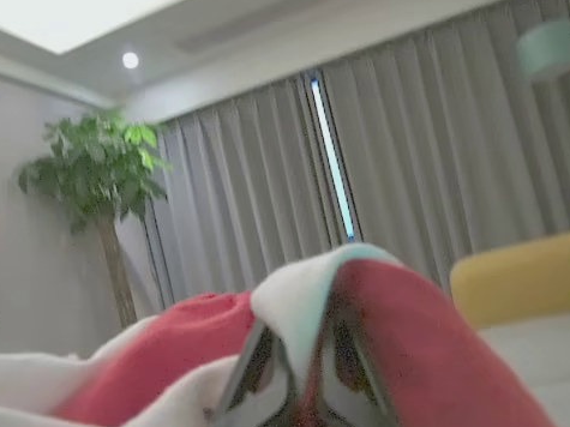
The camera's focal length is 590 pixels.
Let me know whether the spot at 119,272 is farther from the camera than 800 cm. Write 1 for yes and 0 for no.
0
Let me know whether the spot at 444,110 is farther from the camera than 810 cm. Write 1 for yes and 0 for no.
0
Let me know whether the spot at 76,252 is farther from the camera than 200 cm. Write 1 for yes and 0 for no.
1
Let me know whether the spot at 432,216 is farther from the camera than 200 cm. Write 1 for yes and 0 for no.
1
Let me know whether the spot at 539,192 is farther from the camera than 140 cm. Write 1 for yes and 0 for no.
1
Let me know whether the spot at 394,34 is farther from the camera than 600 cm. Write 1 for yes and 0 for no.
0
